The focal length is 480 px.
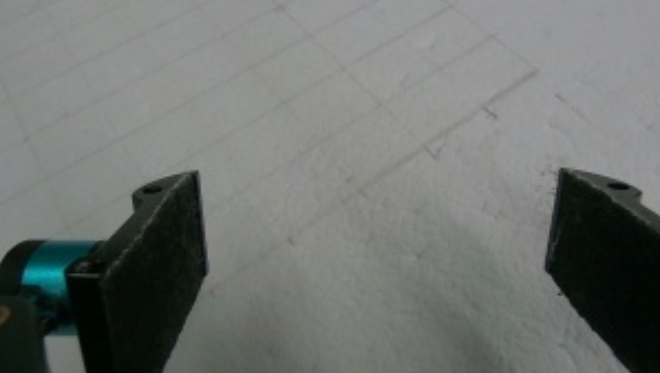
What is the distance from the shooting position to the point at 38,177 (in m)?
0.141

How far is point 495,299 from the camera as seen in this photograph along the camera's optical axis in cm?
11.6

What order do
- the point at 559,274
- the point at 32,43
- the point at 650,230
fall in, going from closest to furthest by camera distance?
the point at 650,230, the point at 559,274, the point at 32,43

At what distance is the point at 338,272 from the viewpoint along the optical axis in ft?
0.400

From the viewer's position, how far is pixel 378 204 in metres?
0.131

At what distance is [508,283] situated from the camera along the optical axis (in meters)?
0.118

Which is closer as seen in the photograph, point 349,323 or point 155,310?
point 155,310

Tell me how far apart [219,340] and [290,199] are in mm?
41

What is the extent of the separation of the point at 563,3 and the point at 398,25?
0.059m

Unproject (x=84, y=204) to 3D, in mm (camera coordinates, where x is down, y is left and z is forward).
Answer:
(5, 70, 136)

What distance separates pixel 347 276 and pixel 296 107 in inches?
2.26

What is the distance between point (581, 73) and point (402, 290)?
3.64 inches

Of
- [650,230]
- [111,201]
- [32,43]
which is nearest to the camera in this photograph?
[650,230]

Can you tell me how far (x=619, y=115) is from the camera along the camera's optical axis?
0.465ft

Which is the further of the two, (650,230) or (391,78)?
(391,78)

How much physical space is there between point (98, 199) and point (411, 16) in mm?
118

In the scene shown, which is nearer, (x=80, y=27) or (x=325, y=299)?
(x=325, y=299)

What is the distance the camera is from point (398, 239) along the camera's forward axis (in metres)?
0.125

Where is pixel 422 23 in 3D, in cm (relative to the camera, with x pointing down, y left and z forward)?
(-5.7, -3.2, 16.6)

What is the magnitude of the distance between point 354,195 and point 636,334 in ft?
0.244

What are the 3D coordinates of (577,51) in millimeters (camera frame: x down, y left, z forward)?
(-44, -80, 155)

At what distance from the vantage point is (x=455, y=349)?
0.111 meters

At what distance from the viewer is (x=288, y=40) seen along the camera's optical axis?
165 millimetres
